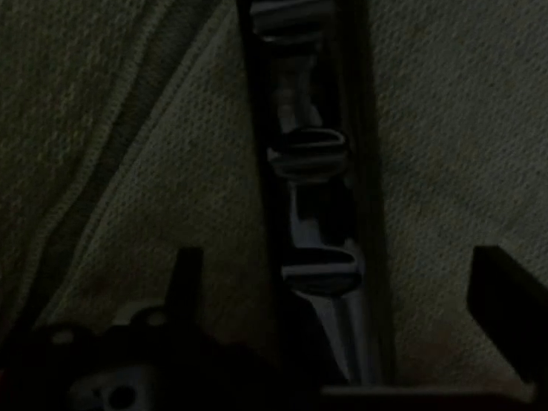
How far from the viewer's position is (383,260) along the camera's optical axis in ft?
0.76

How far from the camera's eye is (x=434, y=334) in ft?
0.83

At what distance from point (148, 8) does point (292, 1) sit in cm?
5.9

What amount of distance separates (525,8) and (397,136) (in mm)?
67

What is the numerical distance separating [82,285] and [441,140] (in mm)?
166

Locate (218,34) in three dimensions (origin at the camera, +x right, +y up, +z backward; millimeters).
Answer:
(-22, 67, -212)

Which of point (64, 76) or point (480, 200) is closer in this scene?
point (64, 76)

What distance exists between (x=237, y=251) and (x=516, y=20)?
0.14 metres

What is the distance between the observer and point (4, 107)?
0.690 feet

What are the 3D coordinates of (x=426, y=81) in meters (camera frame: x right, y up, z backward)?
(0.059, 0.049, -0.218)

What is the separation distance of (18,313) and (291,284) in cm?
12.7

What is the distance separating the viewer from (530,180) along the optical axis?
0.23m

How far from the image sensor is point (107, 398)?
111mm

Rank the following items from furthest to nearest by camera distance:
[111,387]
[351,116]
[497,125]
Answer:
[497,125] > [351,116] > [111,387]

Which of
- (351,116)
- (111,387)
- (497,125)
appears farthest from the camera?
(497,125)

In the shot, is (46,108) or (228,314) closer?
(46,108)

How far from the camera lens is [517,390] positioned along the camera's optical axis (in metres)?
0.26

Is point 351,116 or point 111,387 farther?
point 351,116

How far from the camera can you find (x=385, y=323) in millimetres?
238

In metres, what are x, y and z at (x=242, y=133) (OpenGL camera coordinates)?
(-0.013, 0.030, -0.222)

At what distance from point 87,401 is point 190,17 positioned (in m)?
0.15

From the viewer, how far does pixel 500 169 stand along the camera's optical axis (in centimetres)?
23.1

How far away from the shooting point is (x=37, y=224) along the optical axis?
0.23 metres
